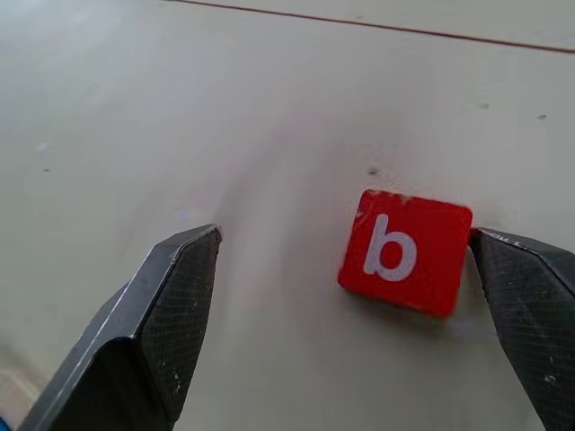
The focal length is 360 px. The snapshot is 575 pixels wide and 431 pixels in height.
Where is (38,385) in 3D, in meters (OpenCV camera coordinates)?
(-0.075, 0.052, 0.107)

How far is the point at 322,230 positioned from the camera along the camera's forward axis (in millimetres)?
116

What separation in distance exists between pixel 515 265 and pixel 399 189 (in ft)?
0.151

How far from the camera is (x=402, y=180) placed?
0.118 m

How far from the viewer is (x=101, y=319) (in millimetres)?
60

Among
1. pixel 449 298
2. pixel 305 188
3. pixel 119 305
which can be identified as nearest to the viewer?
pixel 119 305

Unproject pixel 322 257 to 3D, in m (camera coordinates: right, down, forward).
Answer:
(0.012, 0.013, 0.112)

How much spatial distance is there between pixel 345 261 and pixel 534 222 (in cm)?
5.6

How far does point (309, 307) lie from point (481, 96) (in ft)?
0.319

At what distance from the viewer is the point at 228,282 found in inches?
4.36

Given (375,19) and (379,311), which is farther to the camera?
(375,19)

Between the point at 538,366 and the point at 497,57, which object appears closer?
the point at 538,366

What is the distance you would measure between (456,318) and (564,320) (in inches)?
1.37

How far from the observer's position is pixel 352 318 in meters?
0.102

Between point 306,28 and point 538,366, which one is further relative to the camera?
point 306,28

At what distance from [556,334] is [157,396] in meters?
0.073

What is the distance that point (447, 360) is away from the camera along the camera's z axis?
0.296 feet

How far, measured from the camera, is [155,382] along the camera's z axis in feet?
0.200

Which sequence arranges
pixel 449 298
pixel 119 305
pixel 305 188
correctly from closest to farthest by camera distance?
1. pixel 119 305
2. pixel 449 298
3. pixel 305 188

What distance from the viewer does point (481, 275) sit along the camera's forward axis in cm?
9.7

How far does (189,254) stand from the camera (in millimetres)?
78

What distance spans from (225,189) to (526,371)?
0.101m

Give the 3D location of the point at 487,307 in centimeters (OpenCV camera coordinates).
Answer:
(5.6, 2.5, 9.5)
